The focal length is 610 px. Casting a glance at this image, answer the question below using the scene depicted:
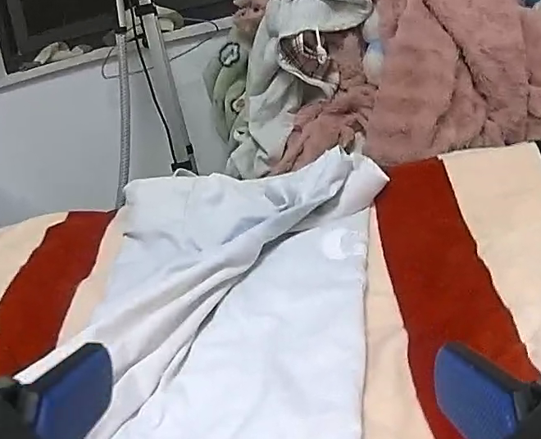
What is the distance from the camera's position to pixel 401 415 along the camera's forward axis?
351 mm

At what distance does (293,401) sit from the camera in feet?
1.181

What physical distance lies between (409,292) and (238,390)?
0.174m

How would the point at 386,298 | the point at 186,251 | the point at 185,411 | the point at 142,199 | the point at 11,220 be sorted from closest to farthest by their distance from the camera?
the point at 185,411 → the point at 386,298 → the point at 186,251 → the point at 142,199 → the point at 11,220

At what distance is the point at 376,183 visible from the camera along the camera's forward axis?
652 mm

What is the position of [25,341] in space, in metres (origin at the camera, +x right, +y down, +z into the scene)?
(-0.220, 0.111, 0.509)

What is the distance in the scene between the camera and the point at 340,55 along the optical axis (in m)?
1.274

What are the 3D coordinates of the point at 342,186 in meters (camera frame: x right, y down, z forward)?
(0.077, -0.036, 0.651)

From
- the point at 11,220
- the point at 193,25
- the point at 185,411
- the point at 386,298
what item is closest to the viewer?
the point at 185,411

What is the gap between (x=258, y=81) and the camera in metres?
1.356

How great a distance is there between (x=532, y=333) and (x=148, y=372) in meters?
0.283

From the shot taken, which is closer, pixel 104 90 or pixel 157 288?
pixel 157 288

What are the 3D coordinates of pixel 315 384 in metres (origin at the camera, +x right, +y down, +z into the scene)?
(0.028, 0.103, 0.371)

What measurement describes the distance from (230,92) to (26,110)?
737mm

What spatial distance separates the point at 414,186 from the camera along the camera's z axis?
0.671 meters

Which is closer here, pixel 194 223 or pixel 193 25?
pixel 194 223

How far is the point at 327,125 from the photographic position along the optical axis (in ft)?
4.233

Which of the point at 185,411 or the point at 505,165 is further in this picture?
the point at 505,165

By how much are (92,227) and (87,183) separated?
1212 millimetres

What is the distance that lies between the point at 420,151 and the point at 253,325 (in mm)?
758

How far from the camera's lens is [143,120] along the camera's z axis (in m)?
1.653

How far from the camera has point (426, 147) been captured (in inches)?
44.22

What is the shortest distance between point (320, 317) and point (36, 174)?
164.4 centimetres
